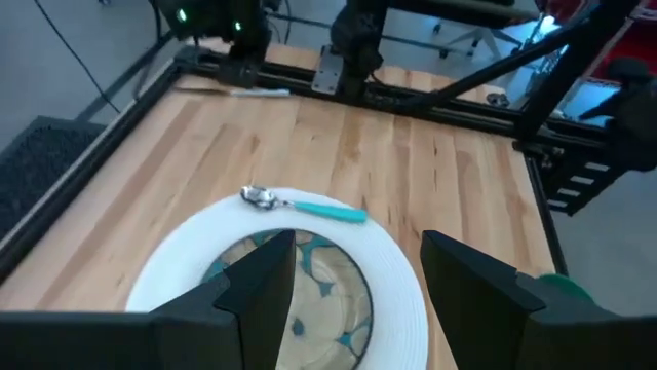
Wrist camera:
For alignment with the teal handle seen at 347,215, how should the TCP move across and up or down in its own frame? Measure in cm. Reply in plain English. In the gripper's own frame, pointing the fingers straight at the teal handle seen at 347,215 calls for a shift of 1.3 centimetres right and 15.7 centimetres down.
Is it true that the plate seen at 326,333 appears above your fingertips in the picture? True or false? False.
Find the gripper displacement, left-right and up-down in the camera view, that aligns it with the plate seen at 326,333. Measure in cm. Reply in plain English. The offset is 1.6 centimetres left and 24.3 centimetres down.
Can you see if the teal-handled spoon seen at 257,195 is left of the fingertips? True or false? true
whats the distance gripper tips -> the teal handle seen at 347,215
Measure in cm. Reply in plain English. Something like 40.0 centimetres.
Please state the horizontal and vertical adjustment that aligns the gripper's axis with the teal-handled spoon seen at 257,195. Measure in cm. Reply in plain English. To center the teal-handled spoon seen at 257,195 on the tool axis, the gripper moves 12.4 centimetres left and 12.8 centimetres down.
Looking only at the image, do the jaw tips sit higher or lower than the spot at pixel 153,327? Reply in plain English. In the image, the jaw tips appear higher than the spot at pixel 153,327.
